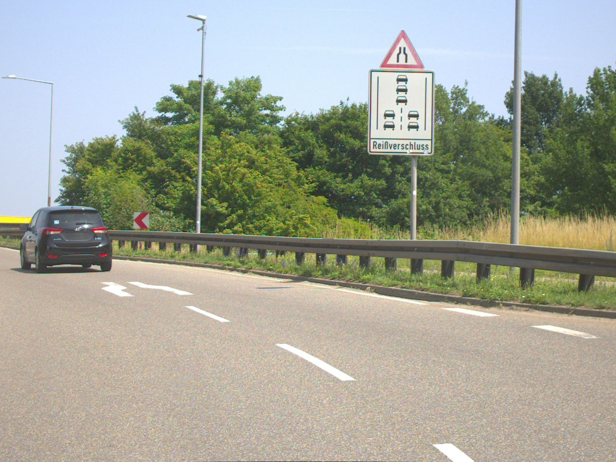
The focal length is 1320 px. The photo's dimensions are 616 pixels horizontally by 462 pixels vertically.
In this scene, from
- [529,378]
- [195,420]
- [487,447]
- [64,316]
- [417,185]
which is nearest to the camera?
[487,447]

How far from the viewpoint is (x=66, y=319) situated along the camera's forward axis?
688 inches

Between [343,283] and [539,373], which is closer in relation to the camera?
[539,373]

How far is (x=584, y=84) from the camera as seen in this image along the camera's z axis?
70766 mm

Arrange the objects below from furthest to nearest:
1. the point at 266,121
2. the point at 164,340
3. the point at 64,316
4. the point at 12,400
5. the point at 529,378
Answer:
the point at 266,121, the point at 64,316, the point at 164,340, the point at 529,378, the point at 12,400

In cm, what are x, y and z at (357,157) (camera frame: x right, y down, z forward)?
(247, -367, 6655)

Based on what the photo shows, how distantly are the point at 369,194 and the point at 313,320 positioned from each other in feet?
176

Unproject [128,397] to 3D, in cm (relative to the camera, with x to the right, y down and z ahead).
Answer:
(-140, 129, 1030)

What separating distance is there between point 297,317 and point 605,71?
55.8 m

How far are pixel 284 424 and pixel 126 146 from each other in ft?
197

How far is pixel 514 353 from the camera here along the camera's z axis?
1264 cm

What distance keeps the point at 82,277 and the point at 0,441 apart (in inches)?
745

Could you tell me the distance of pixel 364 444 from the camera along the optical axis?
8.20 metres

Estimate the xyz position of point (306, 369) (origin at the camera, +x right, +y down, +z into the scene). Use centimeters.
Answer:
(-2, 121, 1167)

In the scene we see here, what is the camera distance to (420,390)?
1039cm

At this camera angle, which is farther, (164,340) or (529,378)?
(164,340)

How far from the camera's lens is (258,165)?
5981cm

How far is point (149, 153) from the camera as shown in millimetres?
66527

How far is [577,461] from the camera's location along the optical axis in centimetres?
762

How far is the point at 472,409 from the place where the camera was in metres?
9.53

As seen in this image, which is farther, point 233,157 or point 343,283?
point 233,157

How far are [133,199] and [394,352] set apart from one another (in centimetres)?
4332

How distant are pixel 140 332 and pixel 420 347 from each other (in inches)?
151
